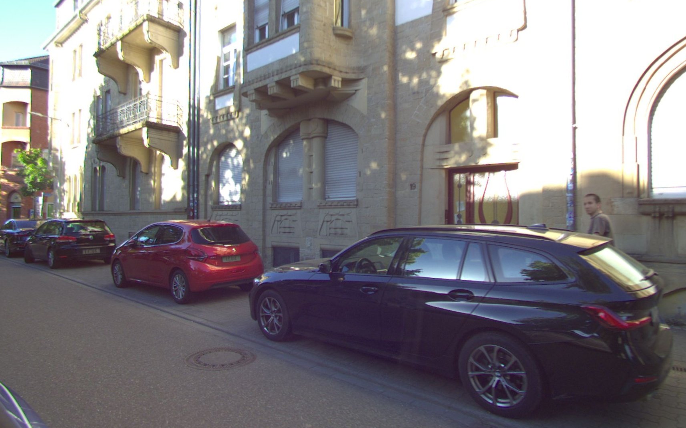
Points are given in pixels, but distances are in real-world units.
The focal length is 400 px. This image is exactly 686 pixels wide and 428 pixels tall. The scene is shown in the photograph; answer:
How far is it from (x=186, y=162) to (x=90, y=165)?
9.34 m

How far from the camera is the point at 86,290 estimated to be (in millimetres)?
8714

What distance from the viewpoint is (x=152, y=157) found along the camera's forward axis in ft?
49.5

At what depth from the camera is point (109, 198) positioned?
1771 cm

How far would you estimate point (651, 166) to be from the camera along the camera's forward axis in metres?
5.82

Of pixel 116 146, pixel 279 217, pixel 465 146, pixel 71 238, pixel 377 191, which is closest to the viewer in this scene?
pixel 465 146

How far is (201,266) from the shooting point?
683 centimetres

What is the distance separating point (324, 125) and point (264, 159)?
2.17 m

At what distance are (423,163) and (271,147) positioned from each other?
14.7 ft

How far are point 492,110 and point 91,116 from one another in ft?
65.5

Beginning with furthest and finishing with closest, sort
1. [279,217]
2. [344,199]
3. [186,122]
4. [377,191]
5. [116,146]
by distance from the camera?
[116,146] → [186,122] → [279,217] → [344,199] → [377,191]

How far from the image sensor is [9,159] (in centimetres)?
3572

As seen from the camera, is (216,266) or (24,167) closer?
(216,266)

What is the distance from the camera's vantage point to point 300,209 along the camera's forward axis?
996 centimetres

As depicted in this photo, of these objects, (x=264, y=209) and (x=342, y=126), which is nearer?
(x=342, y=126)

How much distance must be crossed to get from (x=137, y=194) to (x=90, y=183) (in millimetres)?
4957

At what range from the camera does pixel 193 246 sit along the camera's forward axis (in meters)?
7.04

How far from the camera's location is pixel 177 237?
717 cm

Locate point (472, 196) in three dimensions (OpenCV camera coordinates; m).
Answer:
(2.51, -0.34, 7.78)

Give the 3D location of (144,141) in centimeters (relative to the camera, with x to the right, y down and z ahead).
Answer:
(-662, -234, 1309)

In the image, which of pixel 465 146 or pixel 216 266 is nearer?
pixel 216 266

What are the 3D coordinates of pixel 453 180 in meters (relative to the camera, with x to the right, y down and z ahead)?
(2.21, -0.66, 8.07)

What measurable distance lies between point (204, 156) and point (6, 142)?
3437 cm
